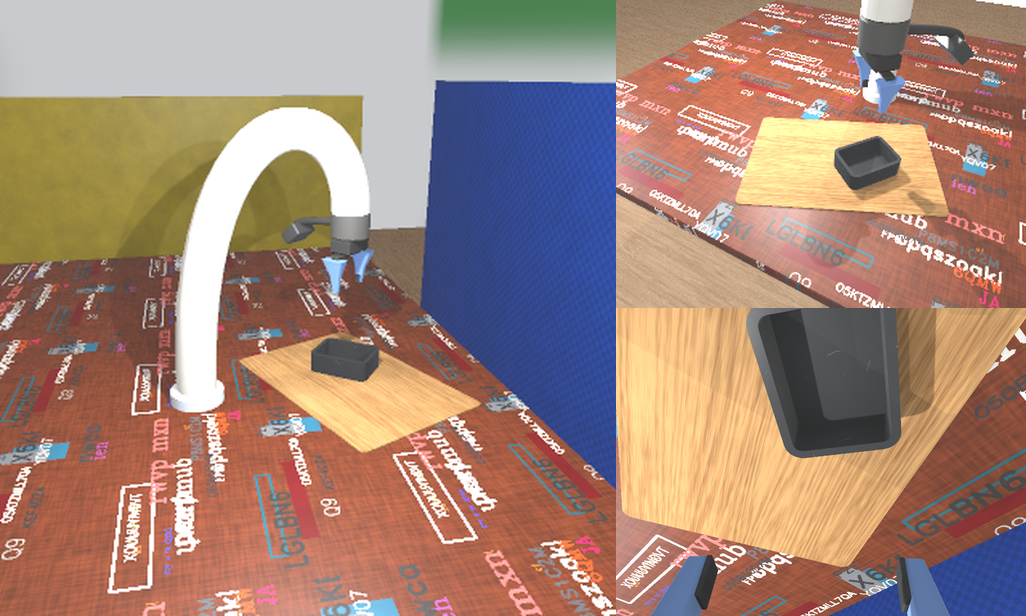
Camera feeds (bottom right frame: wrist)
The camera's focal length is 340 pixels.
> Work out how far the tray near (830, 376) is from the camera's viewpoint.
24.8 cm
> For this image, determine the depth of pixel (773, 514).
35.5 cm
> Taking depth into account, what's the distance between the tray near (830, 376) and pixel (668, 527)?
25.8 cm
> How far away does pixel (827, 418) sit from the point where this was shot?
27.2 cm
> Tell me whether pixel (936, 492) is closer to the camera than pixel (625, 557). (Y/N)
Y
> Judge whether pixel (625, 393) lies more than 20 cm away from the camera. (Y/N)
Y
